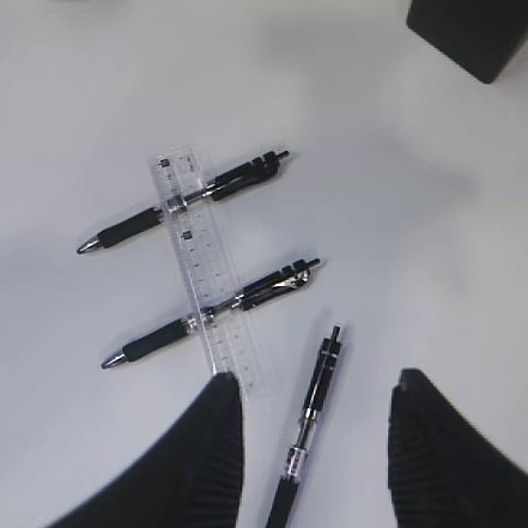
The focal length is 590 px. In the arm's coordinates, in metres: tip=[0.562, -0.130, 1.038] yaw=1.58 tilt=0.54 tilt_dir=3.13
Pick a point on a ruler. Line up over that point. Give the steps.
Ruler: at (210, 275)
Spot straight below the gripper: (303, 351)
Gap right in the image ≈ -0.059 m
Gap up in the image ≈ 0.050 m
Image right, in the arm's axes = (cos(yaw), sin(yaw)) = (cos(1.58), sin(1.58)) = (-0.009, 1.000)
Image up, in the arm's axes = (-sin(yaw), cos(yaw)) = (-1.000, -0.009)
Move = gap right × image right + gap up × image up = -0.059 × (-0.009, 1.000) + 0.050 × (-1.000, -0.009) = (-0.049, -0.059) m
Goal = tip + move = (0.562, -0.130) + (-0.049, -0.059) = (0.513, -0.189) m
Length of the move = √((-0.049)² + (-0.059)²) = 0.077 m
Lined up before the move (within 0.02 m)? 0.077 ≥ 0.02, so no
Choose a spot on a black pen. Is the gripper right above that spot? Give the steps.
Black pen: at (295, 275)
Spot straight below the gripper: (303, 351)
Gap right in the image ≈ -0.005 m
Gap up in the image ≈ 0.048 m
Image right, in the arm's axes = (cos(yaw), sin(yaw)) = (cos(1.58), sin(1.58)) = (-0.009, 1.000)
Image up, in the arm's axes = (-sin(yaw), cos(yaw)) = (-1.000, -0.009)
Move = gap right × image right + gap up × image up = -0.005 × (-0.009, 1.000) + 0.048 × (-1.000, -0.009) = (-0.048, -0.005) m
Goal = tip + move = (0.562, -0.130) + (-0.048, -0.005) = (0.514, -0.135) m
Length of the move = √((-0.048)² + (-0.005)²) = 0.048 m
Lined up (within 0.02 m)? 0.048 ≥ 0.02, so no
